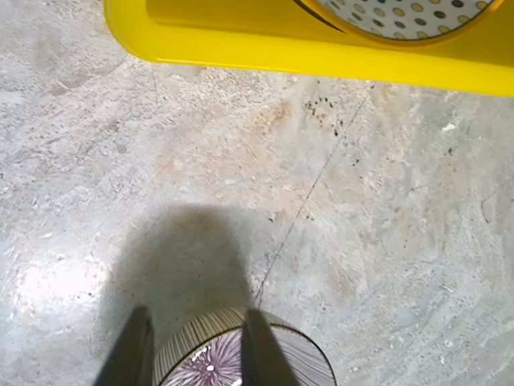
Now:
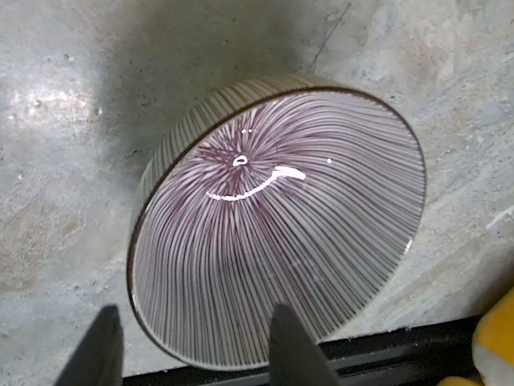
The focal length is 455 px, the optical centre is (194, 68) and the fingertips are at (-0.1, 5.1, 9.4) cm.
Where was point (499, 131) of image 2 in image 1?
[415, 331]
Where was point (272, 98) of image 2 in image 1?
[223, 333]
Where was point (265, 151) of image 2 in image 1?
[228, 359]
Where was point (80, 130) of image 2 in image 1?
[95, 347]
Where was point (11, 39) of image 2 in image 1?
[55, 285]
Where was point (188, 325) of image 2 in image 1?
out of view
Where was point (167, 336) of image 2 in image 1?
out of view
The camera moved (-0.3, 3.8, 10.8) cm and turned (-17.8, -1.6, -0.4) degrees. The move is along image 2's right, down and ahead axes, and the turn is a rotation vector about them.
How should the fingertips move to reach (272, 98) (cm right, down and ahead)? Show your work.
Match in image 1: (223, 333)
Lens distortion: small, but non-square pixels can throw off triangulation
Depth by eye ≈ 13.3 cm
Right of the camera = (x − centre x) × depth / focal length = (272 − 194) × 13.3 / 455 = 2.3 cm
Down from the camera = (y − centre y) × depth / focal length = (98 − 68) × 13.3 / 455 = 0.9 cm
From the fingertips = (right, down, depth) − fingertips = (2.3, 0.9, 13.3) − (-0.1, 5.1, 9.4) = (2.4, -4.2, 3.9) cm
Would the fingertips close on that exact spot? no
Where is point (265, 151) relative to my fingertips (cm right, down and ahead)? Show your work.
Match in image 1: (228, 359)
Lens distortion: small, but non-square pixels can throw off triangulation
Depth by eye ≈ 19.9 cm
Right of the camera ≈ 3.1 cm
Down from the camera ≈ 3.4 cm
From the fingertips = (right, down, depth) − fingertips = (3.1, 3.4, 19.9) − (-0.1, 5.1, 9.4) = (3.2, -1.7, 10.5) cm
Would the fingertips close on that exact spot? no
